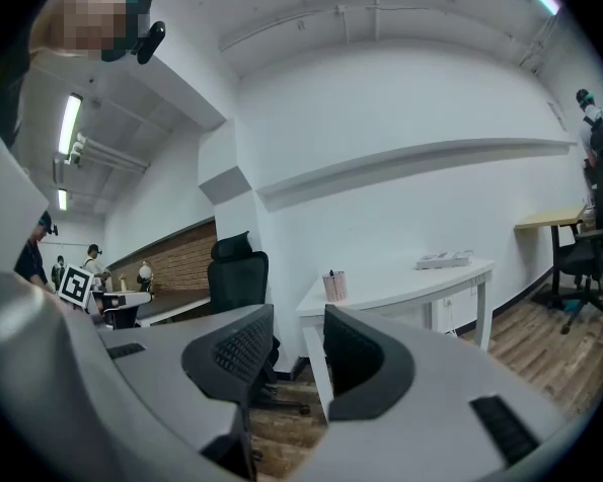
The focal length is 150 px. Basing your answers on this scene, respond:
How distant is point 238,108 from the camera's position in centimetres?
117.9

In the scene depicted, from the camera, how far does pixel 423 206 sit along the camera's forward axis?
925mm

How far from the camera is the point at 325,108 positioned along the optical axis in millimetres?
951

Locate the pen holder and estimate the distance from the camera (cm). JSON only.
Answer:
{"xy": [334, 287], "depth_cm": 54.8}

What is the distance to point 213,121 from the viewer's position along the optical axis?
969mm

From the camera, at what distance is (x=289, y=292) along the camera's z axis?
1.18 metres

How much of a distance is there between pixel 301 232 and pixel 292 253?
0.18 meters

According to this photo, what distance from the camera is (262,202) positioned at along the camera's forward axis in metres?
1.18

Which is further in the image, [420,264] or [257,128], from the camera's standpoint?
[257,128]

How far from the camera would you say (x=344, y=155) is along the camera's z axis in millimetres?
919

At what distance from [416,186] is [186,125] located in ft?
9.28

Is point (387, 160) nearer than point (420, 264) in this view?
No

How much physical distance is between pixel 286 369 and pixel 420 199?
1.65m

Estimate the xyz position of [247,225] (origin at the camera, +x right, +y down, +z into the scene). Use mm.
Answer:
(-391, -112, 1071)

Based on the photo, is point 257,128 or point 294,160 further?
point 257,128

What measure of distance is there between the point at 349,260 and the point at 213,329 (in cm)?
107.5

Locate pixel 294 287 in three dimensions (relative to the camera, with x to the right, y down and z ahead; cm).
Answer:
(-5.5, 36.1, 117.2)

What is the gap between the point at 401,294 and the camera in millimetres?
459
